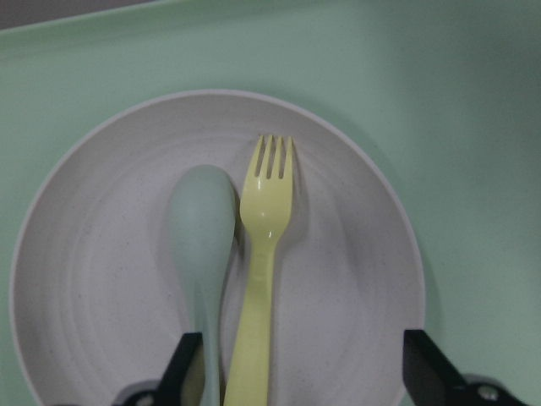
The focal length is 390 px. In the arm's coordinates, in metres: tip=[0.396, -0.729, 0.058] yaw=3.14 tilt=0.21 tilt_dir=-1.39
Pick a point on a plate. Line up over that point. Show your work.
Plate: at (100, 317)
Spot straight below the gripper: (299, 321)
Gap right in the picture ≈ -0.106 m
Gap up in the picture ≈ 0.005 m
Picture right, in the arm's axes = (cos(yaw), sin(yaw)) = (cos(3.14), sin(3.14)) = (-1.000, 0.002)
Picture up, in the arm's axes = (-sin(yaw), cos(yaw)) = (-0.002, -1.000)
Move = gap right · picture right + gap up · picture up = -0.106 · (-1.000, 0.002) + 0.005 · (-0.002, -1.000) = (0.106, -0.005) m
New position = tip + move = (0.396, -0.729) + (0.106, -0.005) = (0.502, -0.734) m
Distance to move = √(0.106² + (-0.005)²) = 0.106 m
Lined up to begin with (within 0.02 m)? 0.106 ≥ 0.02, so no
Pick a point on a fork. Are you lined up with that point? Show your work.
Fork: at (267, 194)
Spot straight below the gripper: (299, 321)
Gap right in the picture ≈ -0.015 m
Gap up in the picture ≈ 0.067 m
Picture right, in the arm's axes = (cos(yaw), sin(yaw)) = (cos(3.14), sin(3.14)) = (-1.000, 0.002)
Picture up, in the arm's axes = (-sin(yaw), cos(yaw)) = (-0.002, -1.000)
Move = gap right · picture right + gap up · picture up = -0.015 · (-1.000, 0.002) + 0.067 · (-0.002, -1.000) = (0.015, -0.067) m
New position = tip + move = (0.396, -0.729) + (0.015, -0.067) = (0.411, -0.796) m
Distance to move = √(0.015² + (-0.067)²) = 0.069 m
Lined up (within 0.02 m)? 0.069 ≥ 0.02, so no
